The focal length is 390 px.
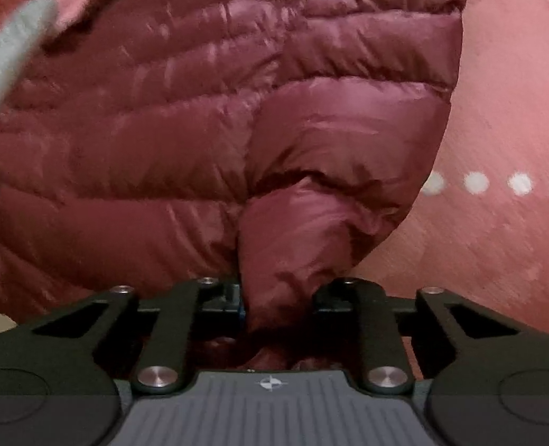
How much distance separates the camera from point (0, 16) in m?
0.568

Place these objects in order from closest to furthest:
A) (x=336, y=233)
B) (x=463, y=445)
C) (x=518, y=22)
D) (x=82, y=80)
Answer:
1. (x=463, y=445)
2. (x=336, y=233)
3. (x=518, y=22)
4. (x=82, y=80)

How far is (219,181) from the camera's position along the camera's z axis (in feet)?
0.567

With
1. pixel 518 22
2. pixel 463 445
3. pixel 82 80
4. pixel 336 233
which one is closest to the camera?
pixel 463 445

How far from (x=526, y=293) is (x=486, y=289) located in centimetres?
1.7

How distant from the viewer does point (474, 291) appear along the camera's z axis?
5.61 inches

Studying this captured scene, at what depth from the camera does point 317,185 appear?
0.121m

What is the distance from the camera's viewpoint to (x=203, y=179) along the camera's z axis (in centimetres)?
17.7

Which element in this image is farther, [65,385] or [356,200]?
[356,200]

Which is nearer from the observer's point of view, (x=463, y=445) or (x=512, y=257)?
(x=463, y=445)

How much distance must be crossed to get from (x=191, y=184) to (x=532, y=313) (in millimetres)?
160

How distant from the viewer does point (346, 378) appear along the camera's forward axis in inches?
2.55

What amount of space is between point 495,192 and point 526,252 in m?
0.029

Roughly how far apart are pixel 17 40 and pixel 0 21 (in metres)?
0.155

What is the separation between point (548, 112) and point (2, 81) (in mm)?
663

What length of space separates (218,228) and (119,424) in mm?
120

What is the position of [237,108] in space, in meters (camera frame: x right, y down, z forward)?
(-0.018, -0.054, 0.179)

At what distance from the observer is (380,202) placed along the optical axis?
121 mm

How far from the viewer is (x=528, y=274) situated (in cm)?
13.3

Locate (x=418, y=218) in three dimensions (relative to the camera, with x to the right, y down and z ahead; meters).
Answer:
(0.062, -0.001, 0.162)

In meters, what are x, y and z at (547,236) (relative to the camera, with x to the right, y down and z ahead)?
(0.110, 0.008, 0.132)

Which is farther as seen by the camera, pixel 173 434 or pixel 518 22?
pixel 518 22

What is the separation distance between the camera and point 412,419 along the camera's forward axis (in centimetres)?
5.3
